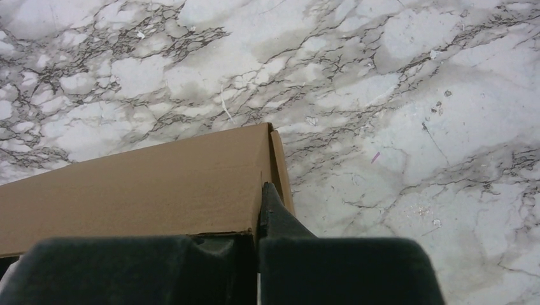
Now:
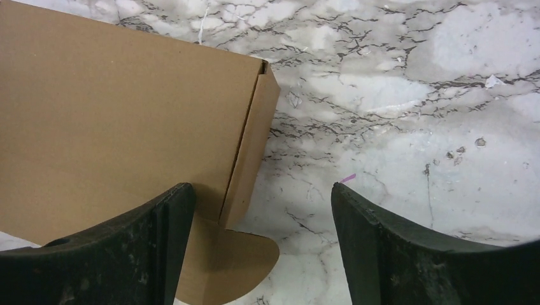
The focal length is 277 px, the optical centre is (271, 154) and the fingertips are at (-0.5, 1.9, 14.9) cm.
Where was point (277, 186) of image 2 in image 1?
[329, 186]
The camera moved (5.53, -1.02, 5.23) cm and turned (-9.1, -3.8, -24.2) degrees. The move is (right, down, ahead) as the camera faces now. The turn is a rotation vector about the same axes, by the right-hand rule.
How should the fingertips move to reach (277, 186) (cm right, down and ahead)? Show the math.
Match in image 1: (329, 186)
Lens distortion: small
Corrected for the turn = (329, 186) rotated by (9.1, 3.8, 24.2) degrees = (338, 168)
Shift in x = 338 - 277 = 61 px
Pixels from centre = 338 - 271 = 67 px
Depth = (focal length × move right - pixels from centre × move ahead) / shift = (277 × 5.53 - 67 × 5.23) / 61 = (1531.81 - 350.41) / 61 = 1181.4 / 61 = 19.4 cm
Right of the camera = (x - centre x) × depth / focal length = (277 - 271) × 19.4 / 277 = 0.4 cm
Down from the camera = (y - centre y) × depth / focal length = (186 - 154) × 19.4 / 277 = 2.2 cm
From the fingertips = (right, down, depth) - fingertips = (0.4, 2.2, 19.4) - (-0.5, 1.9, 14.9) = (0.9, 0.3, 4.5) cm
Between the fingers? no
